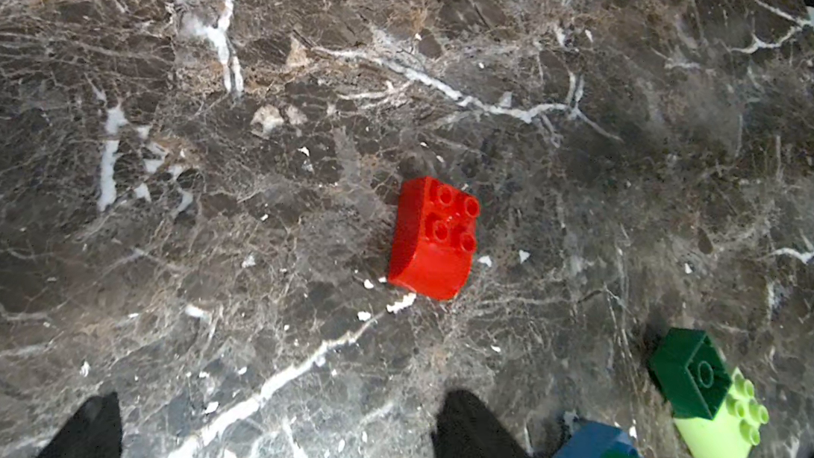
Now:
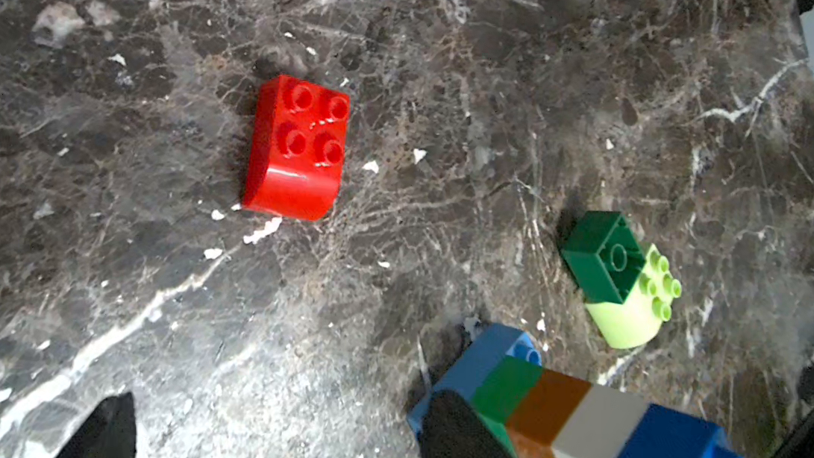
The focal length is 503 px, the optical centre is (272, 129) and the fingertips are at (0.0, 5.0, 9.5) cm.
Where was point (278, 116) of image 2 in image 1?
[426, 207]
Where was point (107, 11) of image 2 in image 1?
[298, 114]
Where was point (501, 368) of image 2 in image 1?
out of view
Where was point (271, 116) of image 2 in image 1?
[418, 207]
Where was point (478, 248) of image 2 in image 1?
[575, 348]
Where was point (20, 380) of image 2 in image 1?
[224, 396]
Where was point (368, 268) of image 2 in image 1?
[483, 349]
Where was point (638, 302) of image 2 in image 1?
[726, 422]
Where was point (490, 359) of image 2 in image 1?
[592, 452]
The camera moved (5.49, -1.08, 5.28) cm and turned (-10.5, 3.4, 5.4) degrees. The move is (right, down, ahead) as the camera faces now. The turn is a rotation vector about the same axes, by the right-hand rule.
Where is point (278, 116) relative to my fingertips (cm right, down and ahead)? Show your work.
In image 1: (426, 207)
Lens distortion: small
Without the rotation = (426, 207) rotated by (10.5, -3.4, -5.4) degrees = (395, 101)
Parallax in x = 395 - 278 = 117 px
Pixels from centre = 395 - 272 = 123 px
Depth = (focal length × move right - pixels from centre × move ahead) / parallax = (503 × 5.49 - 123 × 5.28) / 117 = (2761.47 - 649.44) / 117 = 2112.03 / 117 = 18.1 cm
Right of the camera = (x - centre x) × depth / focal length = (278 - 272) × 18.1 / 503 = 0.2 cm
Down from the camera = (y - centre y) × depth / focal length = (116 - 129) × 18.1 / 503 = -0.5 cm
Offset = (right, down, depth) - fingertips = (0.2, -0.5, 18.1) - (0.0, 5.0, 9.5) = (0.2, -5.5, 8.6) cm
If I closed now, would that point be between the fingertips? no
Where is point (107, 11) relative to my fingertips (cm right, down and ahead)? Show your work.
In image 1: (298, 114)
Lens distortion: small
Without the rotation = (298, 114) rotated by (10.5, -3.4, -5.4) degrees = (262, 19)
Parallax in x = 262 - 107 = 155 px
Pixels from centre = 262 - 272 = -10 px
Depth = (focal length × move right - pixels from centre × move ahead) / parallax = (503 × 5.49 - (-10) × 5.28) / 155 = (2761.47 - (-52.8)) / 155 = 2814.27 / 155 = 18.2 cm
Right of the camera ≈ -6.0 cm
Down from the camera ≈ -4.0 cm
Offset = (right, down, depth) - fingertips = (-6.0, -4.0, 18.2) - (0.0, 5.0, 9.5) = (-6.0, -9.0, 8.7) cm
If I closed now, would that point be between the fingertips? no
